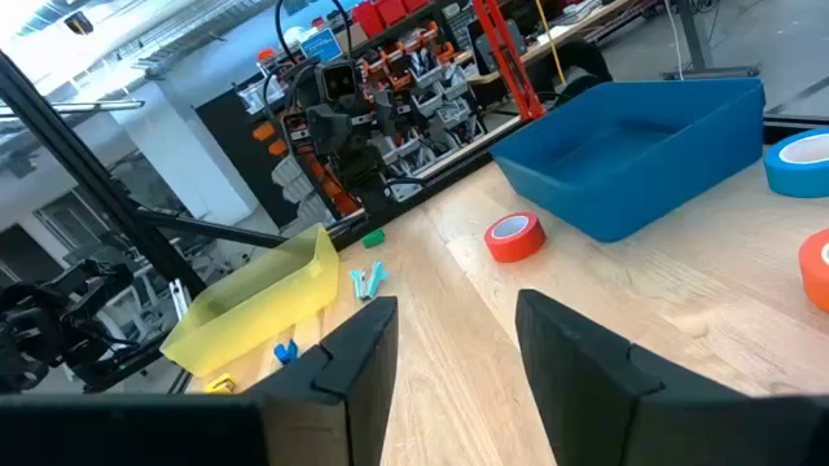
Prompt: Suppose the blue tape roll @ (798, 154) gets packed so it sits right over the orange tape roll @ (513, 237). In the photo, does the blue tape roll @ (798, 154) move left or right?
Response: left

Prompt: If the blue tape roll @ (798, 154) were pushed straight toward the orange tape roll @ (513, 237), which way would it move from the camera's view, left or right?
Response: left

Prompt: Which side of the photo is the blue bin @ (689, 143) not on, right or left?
Response: left

